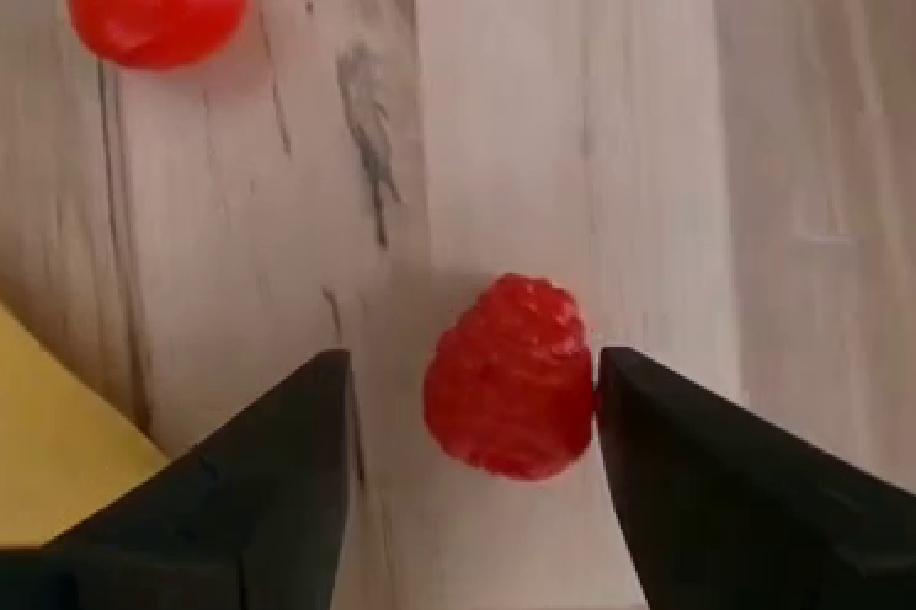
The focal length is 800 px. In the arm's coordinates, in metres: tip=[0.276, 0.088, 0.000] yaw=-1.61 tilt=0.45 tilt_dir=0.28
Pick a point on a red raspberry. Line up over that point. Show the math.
Red raspberry: at (506, 392)
Spot straight below the gripper: (484, 384)
Error right in the picture ≈ 0.003 m
Error up in the picture ≈ 0.000 m
Picture right, in the arm's axes = (cos(yaw), sin(yaw)) = (cos(-1.61), sin(-1.61)) = (-0.039, -0.999)
Picture up, in the arm's axes = (-sin(yaw), cos(yaw)) = (0.999, -0.039)
Move = error right × picture right + error up × picture up = 0.003 × (-0.039, -0.999) + 0.000 × (0.999, -0.039) = (0.000, -0.003) m
Goal = tip + move = (0.276, 0.088) + (0.000, -0.003) = (0.276, 0.085) m
Length of the move = √(0.000² + (-0.003)²) = 0.003 m
Already lined up (within 0.02 m)? 0.003 < 0.02, so yes
